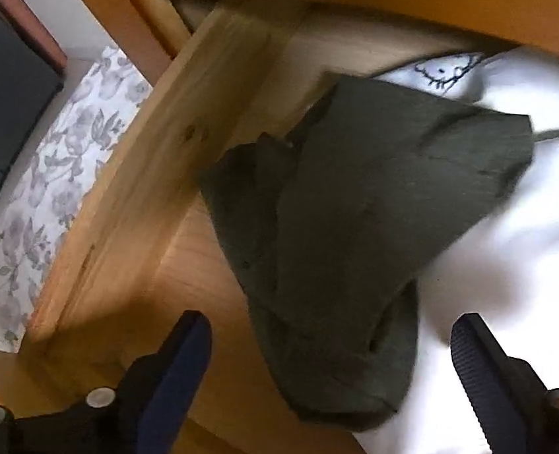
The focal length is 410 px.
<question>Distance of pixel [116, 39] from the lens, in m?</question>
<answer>0.205 m.</answer>
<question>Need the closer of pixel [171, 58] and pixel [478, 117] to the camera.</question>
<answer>Pixel [478, 117].</answer>
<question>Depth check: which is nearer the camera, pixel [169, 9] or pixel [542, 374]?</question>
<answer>Pixel [542, 374].</answer>
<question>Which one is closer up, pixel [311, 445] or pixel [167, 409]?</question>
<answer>Pixel [167, 409].</answer>
